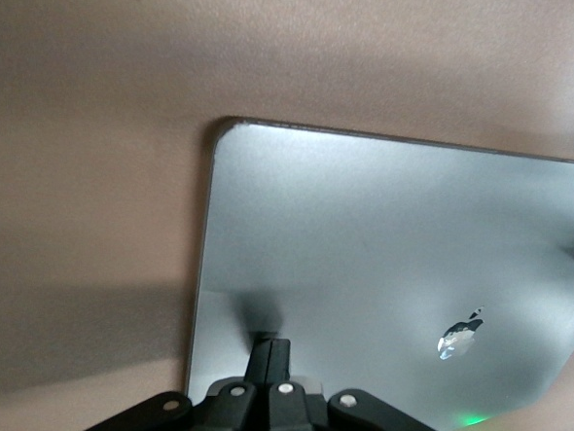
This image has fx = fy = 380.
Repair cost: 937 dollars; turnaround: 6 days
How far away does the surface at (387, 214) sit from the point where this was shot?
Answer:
Close to 16.1 cm.
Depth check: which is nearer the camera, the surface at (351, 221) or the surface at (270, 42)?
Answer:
The surface at (270, 42) is nearer.
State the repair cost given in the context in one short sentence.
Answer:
The repair cost is 937 dollars.
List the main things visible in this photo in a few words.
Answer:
Closed laptop, black gripper, tan surface
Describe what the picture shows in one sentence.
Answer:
A silver laptop with an apple-shaped logo lies closed on a plain tan surface, with a black gripper reaching in from the bottom edge.
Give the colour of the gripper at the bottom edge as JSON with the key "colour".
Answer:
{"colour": "black"}
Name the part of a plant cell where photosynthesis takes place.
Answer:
The chloroplast
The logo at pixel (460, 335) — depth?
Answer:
The depth is 22.1 cm.
